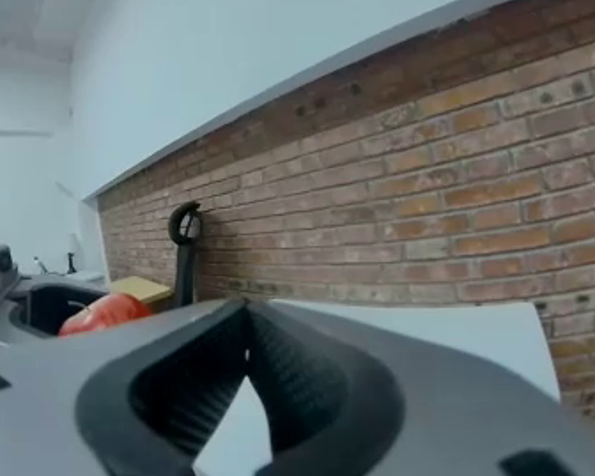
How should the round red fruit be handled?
It should be grasped gently but securely around its sides so that it is neither bruised nor dropped.
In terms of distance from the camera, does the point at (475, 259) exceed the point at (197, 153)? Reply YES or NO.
NO
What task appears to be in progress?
The task is not certain from this single view, but it may involve manipulating objects such as the red fruit on the left.
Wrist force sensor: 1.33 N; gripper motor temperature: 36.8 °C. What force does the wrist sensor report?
1.33 N
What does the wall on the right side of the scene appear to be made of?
The wall appears to be made of bricks joined with mortar.
